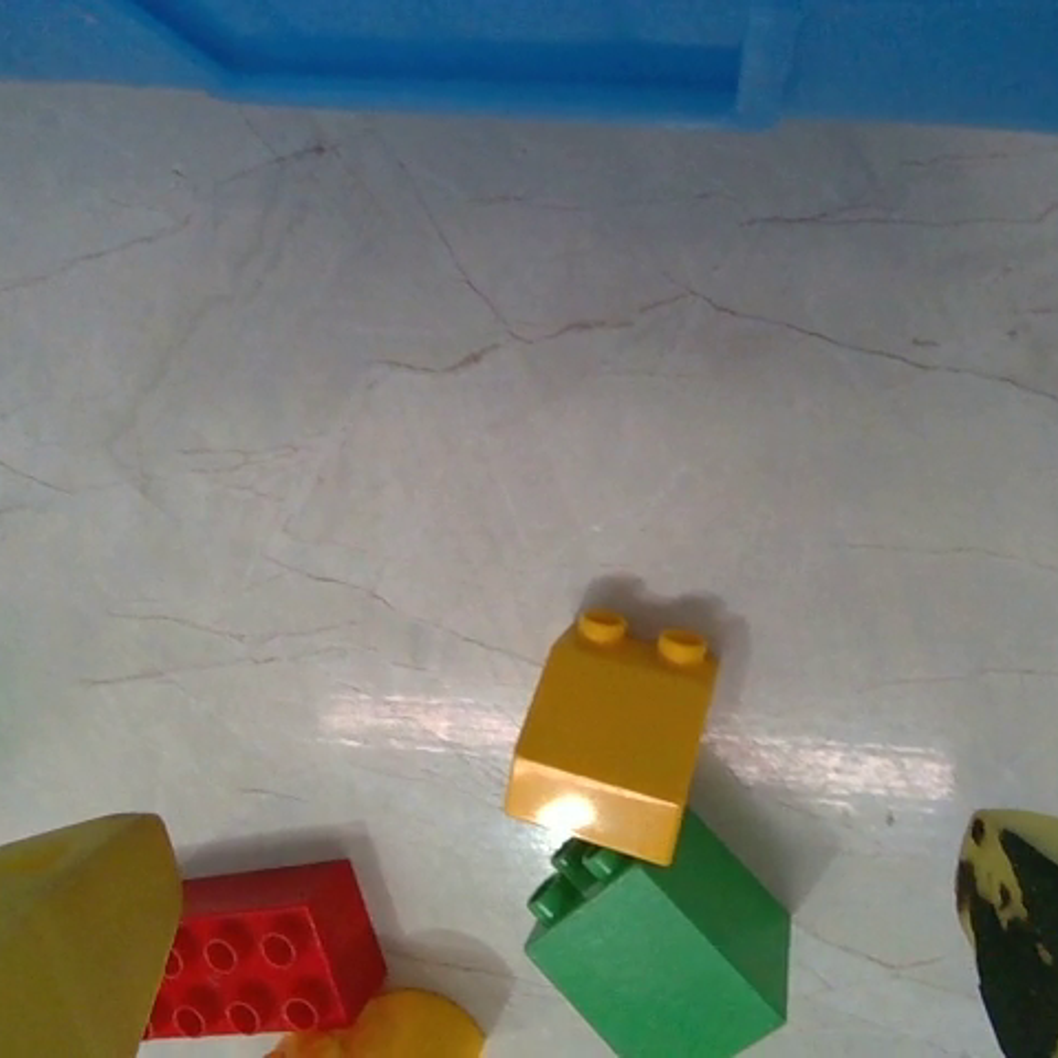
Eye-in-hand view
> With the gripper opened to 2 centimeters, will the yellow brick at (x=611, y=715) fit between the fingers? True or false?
false
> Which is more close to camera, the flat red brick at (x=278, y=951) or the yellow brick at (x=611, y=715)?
It looks like the yellow brick is nearer.
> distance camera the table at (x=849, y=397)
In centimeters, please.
Its depth is about 15.8 centimeters.
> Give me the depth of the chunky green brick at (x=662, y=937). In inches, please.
Depth: 6.1 inches.
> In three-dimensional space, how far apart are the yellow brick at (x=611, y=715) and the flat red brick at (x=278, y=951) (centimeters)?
Straight line: 10.1 centimeters.
